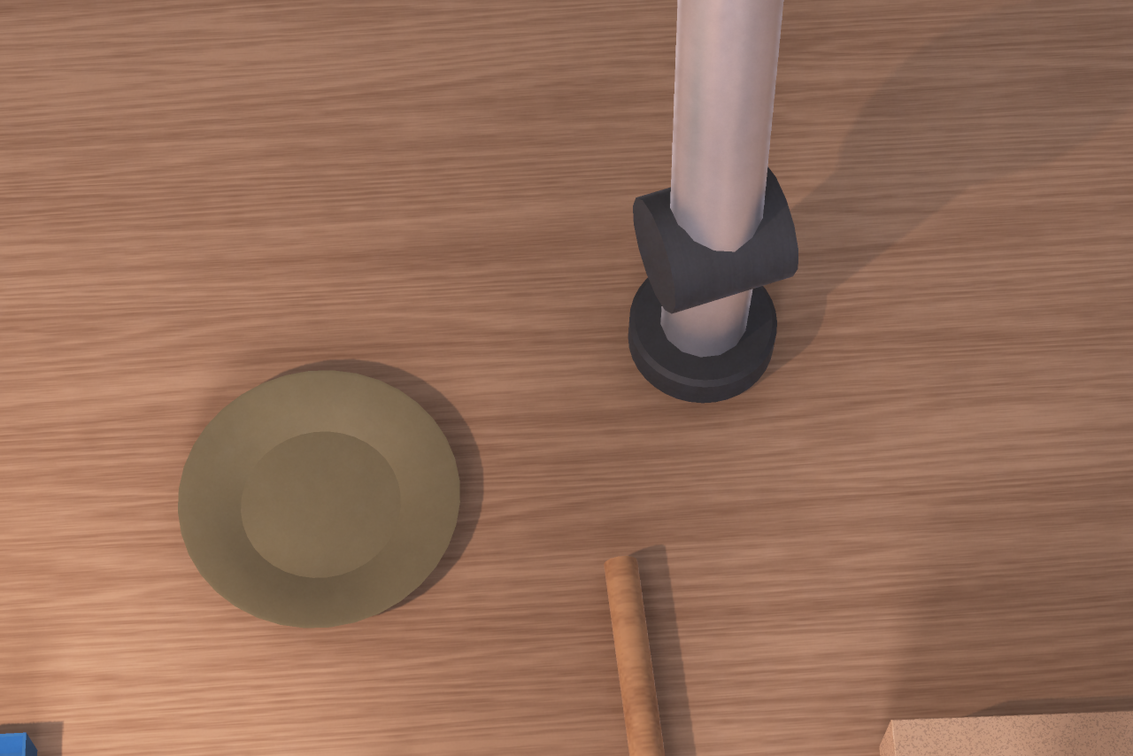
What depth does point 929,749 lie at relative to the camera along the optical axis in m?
1.55

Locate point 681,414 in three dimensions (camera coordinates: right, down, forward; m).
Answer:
(0.088, 0.028, 1.733)

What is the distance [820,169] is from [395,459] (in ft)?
1.40

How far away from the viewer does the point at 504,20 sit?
6.227 ft

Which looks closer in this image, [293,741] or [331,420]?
[293,741]

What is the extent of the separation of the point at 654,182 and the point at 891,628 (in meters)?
0.42

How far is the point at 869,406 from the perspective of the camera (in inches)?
68.42

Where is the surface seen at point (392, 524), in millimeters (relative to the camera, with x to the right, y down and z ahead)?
(-130, 109, 1684)

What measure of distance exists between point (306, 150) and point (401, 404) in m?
0.25

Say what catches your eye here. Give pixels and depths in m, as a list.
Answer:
- plate [319,498]: 1.693 m

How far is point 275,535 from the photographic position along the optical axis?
5.509ft

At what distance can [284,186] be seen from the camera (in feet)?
5.98

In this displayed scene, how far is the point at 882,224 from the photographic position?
1.81 m

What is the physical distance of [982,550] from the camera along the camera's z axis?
1.69 metres

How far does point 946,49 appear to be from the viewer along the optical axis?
6.202 ft

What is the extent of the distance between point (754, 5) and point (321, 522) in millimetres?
549
